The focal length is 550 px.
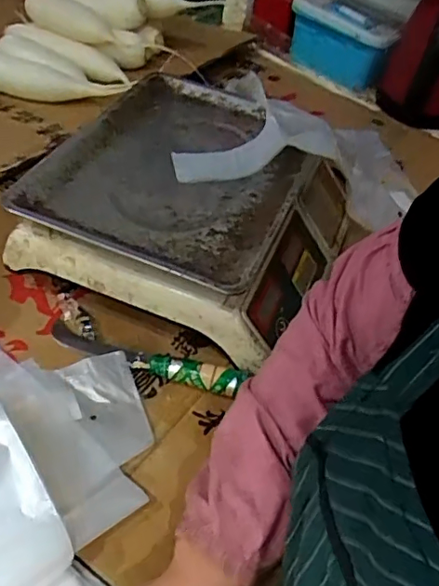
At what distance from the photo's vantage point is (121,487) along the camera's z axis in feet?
1.417

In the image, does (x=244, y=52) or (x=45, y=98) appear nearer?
(x=45, y=98)

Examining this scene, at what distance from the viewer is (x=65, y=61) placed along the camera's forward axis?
2.781 feet

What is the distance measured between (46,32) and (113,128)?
14.08 inches

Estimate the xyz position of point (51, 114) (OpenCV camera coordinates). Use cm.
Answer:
(-24.1, -25.5, 78.6)

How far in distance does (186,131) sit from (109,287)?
0.249 meters

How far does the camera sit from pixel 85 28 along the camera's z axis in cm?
87.9

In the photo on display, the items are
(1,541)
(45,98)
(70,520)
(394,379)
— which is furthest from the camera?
(45,98)

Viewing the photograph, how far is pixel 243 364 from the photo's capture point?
514 millimetres

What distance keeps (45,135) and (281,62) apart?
1.728ft

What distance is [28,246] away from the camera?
525 millimetres

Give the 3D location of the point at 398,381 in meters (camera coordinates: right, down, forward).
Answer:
(0.080, 0.040, 0.245)

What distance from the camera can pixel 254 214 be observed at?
561 mm

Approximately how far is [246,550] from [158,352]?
9.73 inches

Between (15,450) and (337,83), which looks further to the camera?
(337,83)

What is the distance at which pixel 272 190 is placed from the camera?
593 millimetres

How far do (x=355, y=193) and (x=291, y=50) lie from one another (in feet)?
1.613

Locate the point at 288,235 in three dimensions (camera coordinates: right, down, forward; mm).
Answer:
(73, -60, 581)

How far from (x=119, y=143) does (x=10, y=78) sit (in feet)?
1.035

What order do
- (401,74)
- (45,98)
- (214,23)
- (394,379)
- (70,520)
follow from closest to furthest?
1. (394,379)
2. (70,520)
3. (45,98)
4. (401,74)
5. (214,23)

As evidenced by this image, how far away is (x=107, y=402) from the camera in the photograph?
0.494 meters

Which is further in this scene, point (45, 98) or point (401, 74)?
point (401, 74)

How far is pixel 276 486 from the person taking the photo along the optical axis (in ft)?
1.170
